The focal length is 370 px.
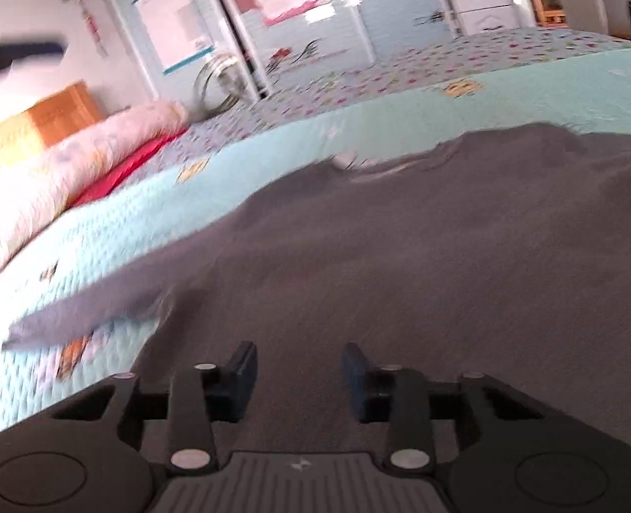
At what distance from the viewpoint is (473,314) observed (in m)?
0.179

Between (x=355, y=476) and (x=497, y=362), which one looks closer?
(x=355, y=476)

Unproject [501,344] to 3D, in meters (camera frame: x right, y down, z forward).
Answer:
(0.087, 0.041, 0.158)

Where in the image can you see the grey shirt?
[426,246]

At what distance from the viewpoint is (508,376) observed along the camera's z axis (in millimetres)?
143

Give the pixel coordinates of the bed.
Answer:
(252,146)

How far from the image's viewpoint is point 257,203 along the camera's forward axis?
37.2 cm

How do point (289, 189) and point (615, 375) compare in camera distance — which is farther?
point (289, 189)

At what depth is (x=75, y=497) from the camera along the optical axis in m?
0.039

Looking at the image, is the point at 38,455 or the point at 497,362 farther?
the point at 497,362

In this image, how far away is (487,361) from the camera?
0.154 metres

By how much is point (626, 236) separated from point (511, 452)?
198mm

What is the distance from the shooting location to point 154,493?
0.150ft

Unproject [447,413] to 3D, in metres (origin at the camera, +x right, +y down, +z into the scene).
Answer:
(0.032, 0.038, 0.082)

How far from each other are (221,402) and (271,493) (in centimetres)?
4.4

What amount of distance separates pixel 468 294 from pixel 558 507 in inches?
6.28

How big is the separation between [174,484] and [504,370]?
0.475ft

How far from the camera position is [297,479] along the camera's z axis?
5.2 cm

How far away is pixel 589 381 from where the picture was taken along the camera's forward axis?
121 mm
